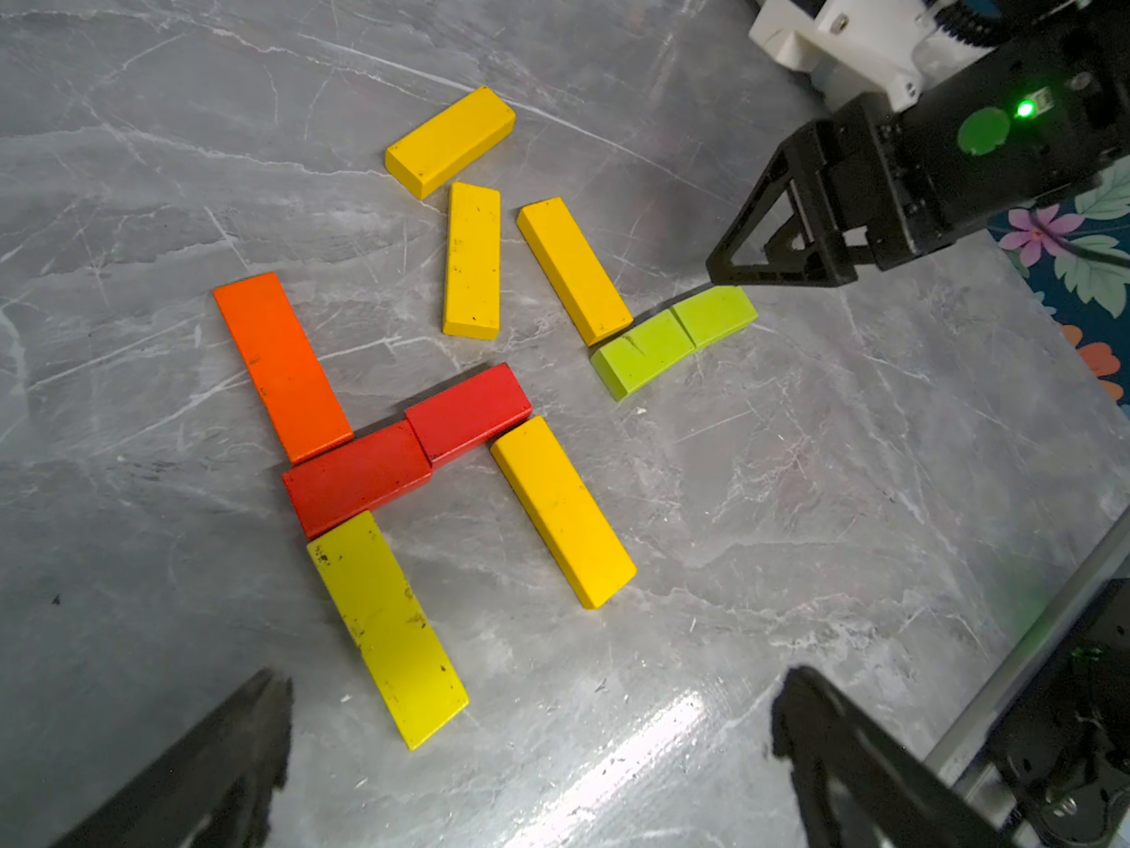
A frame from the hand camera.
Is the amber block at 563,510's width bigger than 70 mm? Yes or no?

No.

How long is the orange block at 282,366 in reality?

Roughly 90 mm.

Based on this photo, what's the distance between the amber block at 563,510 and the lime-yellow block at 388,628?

Roughly 93 mm.

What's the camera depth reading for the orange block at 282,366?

Roughly 236 mm.

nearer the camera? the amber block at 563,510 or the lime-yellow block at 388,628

The lime-yellow block.

